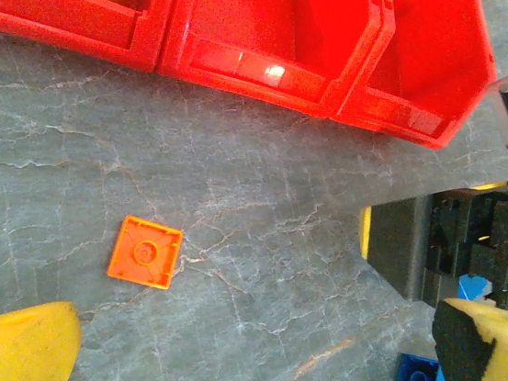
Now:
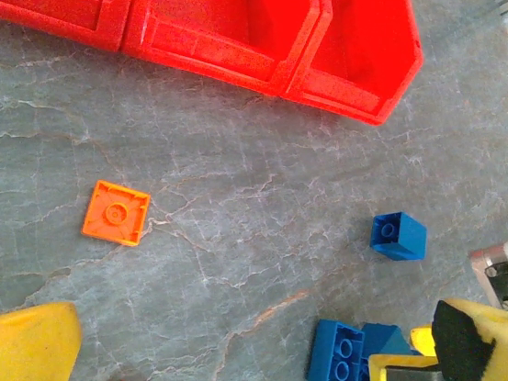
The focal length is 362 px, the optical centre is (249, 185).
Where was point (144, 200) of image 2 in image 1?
[177, 237]
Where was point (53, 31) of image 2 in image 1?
[84, 51]
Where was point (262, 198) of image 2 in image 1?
[306, 232]
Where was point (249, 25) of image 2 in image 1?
[296, 38]
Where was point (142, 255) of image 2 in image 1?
[173, 298]
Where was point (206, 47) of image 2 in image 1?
[249, 65]
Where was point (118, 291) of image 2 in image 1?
[145, 339]
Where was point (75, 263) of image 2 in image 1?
[99, 307]
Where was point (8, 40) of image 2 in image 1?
[39, 60]
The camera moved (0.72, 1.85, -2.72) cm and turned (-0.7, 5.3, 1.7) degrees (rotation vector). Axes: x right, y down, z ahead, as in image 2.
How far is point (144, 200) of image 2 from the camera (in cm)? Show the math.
Same point in image 1: (177, 237)
Lens distortion: small
Without the rotation = (177, 237) rotated by (0.7, -5.3, -1.7) degrees = (143, 236)
Parallax in y = 236 - 200 = 36 px
Pixels from centre = 236 - 185 = 51 px
Depth = (focal length * move down - pixels from centre * move ahead) / parallax = (362 * 1.85 - 51 * (-2.72)) / 36 = (669.7 - (-138.72)) / 36 = 808.42 / 36 = 22.5 cm
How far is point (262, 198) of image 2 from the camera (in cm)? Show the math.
Same point in image 1: (306, 232)
Lens distortion: small
Without the rotation = (306, 232) rotated by (0.7, -5.3, -1.7) degrees = (273, 226)
Parallax in y = 226 - 198 = 28 px
Pixels from centre = 226 - 185 = 41 px
Depth = (focal length * move down - pixels from centre * move ahead) / parallax = (362 * 1.85 - 41 * (-2.72)) / 28 = (669.7 - (-111.52)) / 28 = 781.22 / 28 = 27.9 cm
